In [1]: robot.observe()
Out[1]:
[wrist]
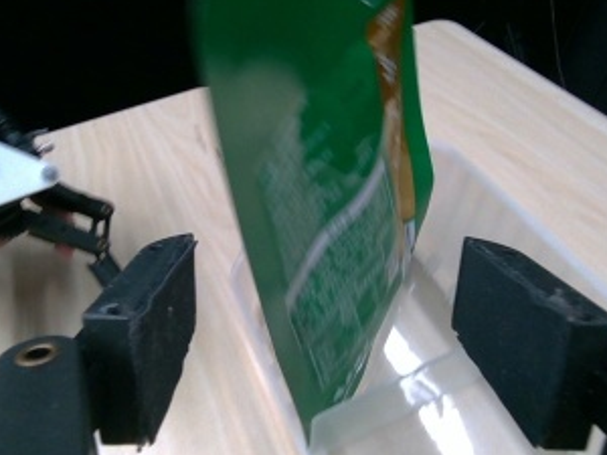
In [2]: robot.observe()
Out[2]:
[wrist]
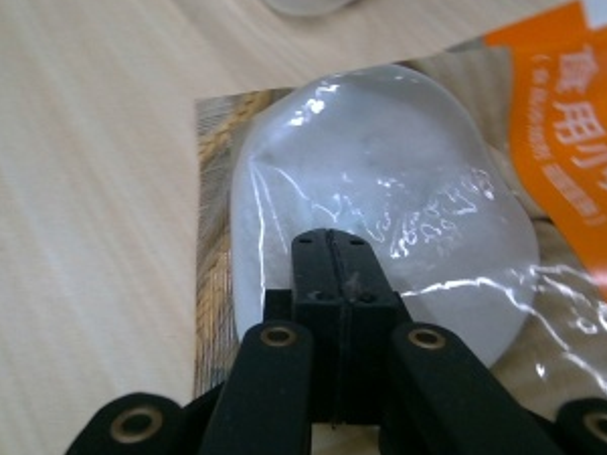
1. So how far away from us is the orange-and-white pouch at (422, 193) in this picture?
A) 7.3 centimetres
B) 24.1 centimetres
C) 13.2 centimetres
C
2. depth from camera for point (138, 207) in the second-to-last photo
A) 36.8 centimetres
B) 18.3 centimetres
A
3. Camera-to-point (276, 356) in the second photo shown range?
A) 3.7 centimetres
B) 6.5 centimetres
B
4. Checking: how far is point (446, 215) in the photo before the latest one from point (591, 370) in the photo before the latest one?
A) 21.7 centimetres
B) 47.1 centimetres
A
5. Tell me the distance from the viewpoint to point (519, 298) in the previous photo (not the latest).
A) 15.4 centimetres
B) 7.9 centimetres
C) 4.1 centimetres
B
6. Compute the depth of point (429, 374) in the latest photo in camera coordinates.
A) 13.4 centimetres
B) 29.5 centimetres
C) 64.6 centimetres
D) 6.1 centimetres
D
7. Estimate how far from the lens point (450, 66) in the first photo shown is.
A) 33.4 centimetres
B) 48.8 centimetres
B
